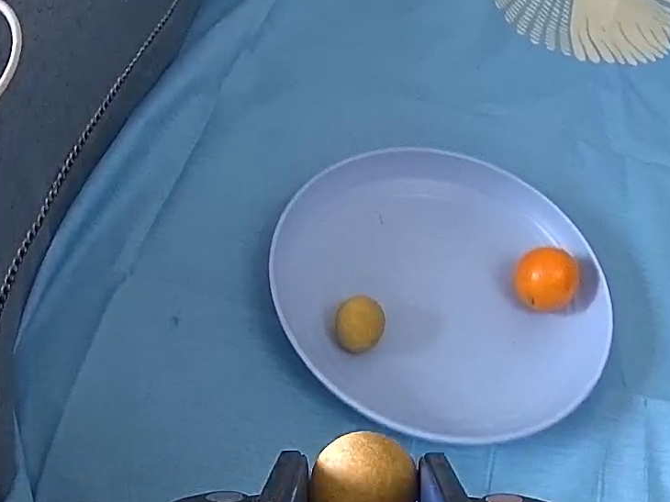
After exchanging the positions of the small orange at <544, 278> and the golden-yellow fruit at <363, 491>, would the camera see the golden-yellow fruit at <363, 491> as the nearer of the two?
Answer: No
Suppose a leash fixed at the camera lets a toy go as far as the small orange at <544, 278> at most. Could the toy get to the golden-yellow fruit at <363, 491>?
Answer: Yes
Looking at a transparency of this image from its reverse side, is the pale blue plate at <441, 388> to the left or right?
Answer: Left
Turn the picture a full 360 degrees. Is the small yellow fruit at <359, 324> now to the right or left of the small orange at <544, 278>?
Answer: Left
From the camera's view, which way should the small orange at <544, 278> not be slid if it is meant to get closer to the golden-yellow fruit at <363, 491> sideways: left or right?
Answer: Right
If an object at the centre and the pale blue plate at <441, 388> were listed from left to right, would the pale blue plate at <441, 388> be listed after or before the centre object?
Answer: After
